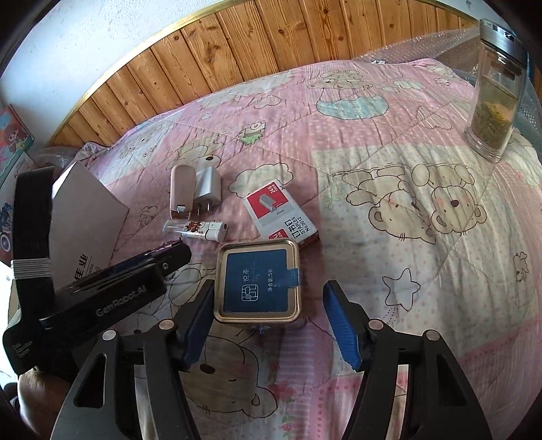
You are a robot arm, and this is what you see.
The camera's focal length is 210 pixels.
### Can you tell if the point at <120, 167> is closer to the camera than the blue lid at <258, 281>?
Nope

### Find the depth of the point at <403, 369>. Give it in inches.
Maybe 3.7 in.

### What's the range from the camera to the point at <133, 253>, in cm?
21.9 cm or so.

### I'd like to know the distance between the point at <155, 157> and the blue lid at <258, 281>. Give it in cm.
About 35.1 cm, straight-line.

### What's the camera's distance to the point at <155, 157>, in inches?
Its depth is about 13.1 in.

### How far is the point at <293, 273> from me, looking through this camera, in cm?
Its depth is about 10.7 cm.

